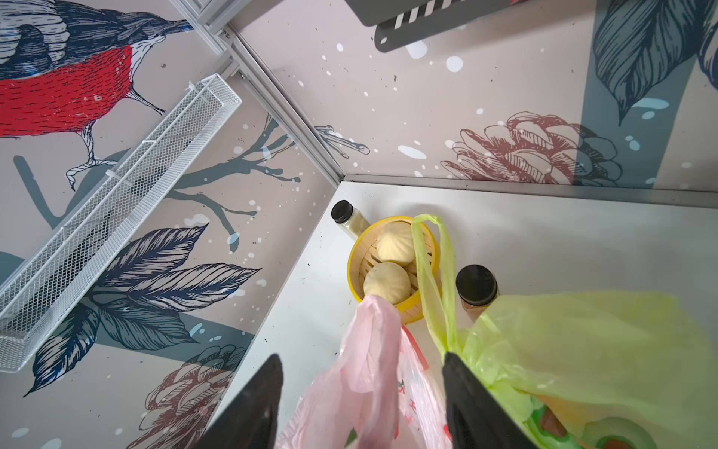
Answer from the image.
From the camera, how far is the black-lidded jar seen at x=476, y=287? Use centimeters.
28.9
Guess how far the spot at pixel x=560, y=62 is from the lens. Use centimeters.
30.9
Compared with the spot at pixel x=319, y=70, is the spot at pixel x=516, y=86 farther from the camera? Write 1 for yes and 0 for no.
0
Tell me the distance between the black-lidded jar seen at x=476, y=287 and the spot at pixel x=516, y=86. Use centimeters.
27.0
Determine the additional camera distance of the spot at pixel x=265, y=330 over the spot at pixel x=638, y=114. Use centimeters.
25.6
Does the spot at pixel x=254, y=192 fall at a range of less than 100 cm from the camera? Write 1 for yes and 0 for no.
1
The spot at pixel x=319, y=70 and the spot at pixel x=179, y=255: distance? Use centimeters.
43.9
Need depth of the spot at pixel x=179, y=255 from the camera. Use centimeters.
50.3
